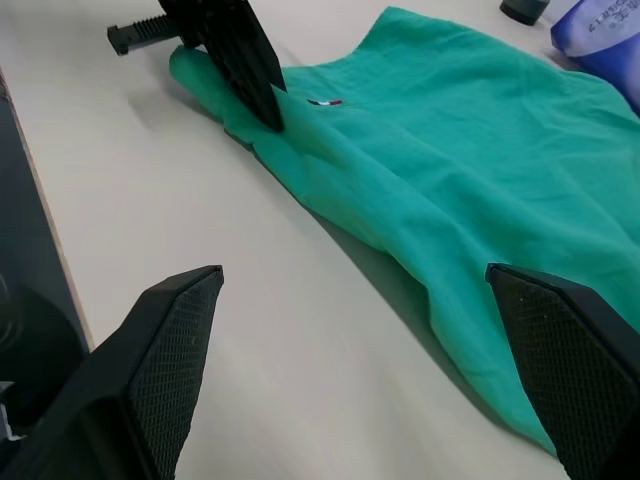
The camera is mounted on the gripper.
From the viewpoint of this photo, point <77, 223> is 8 inches away.
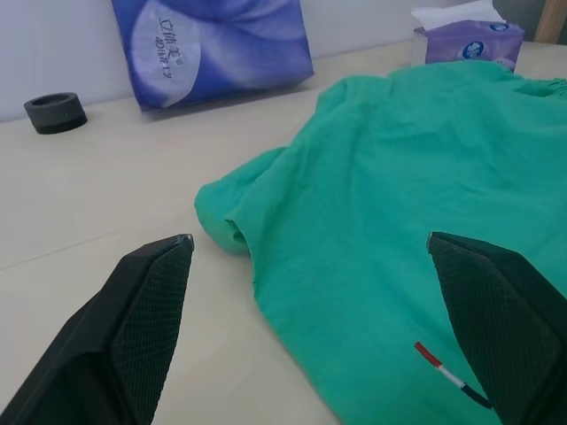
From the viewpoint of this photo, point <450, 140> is 10 inches away.
